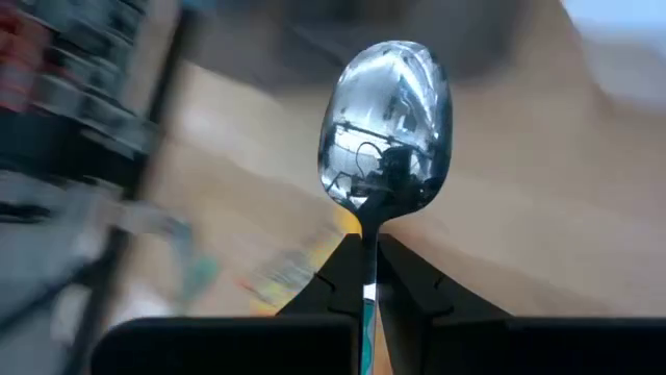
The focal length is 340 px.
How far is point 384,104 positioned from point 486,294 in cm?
13.9

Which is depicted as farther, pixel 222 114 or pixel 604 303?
pixel 222 114

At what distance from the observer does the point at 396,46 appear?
0.333 feet

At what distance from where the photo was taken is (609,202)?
0.159 m

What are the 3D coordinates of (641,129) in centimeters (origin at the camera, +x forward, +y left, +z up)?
(15.6, -14.4, 2.8)

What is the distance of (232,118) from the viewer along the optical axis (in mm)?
326

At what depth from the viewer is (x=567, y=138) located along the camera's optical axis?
0.564ft

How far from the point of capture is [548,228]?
0.171 m

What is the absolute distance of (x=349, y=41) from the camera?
0.258m

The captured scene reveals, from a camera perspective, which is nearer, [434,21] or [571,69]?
[571,69]

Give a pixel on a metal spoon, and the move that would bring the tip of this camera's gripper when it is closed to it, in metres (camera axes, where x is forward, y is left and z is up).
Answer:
(385, 124), offset (-0.014, -0.004, 0.037)

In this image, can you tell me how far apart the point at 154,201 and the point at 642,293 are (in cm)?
42.0

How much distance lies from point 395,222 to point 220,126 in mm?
210

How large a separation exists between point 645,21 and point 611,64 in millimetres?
21

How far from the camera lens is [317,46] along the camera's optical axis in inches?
10.86

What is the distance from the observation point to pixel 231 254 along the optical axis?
0.303 meters

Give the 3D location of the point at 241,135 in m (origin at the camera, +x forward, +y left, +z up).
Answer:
(0.315, 0.087, 0.050)

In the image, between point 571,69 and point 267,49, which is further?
point 267,49

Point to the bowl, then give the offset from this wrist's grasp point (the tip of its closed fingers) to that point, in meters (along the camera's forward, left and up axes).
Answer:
(636, 54), offset (0.051, -0.134, 0.083)
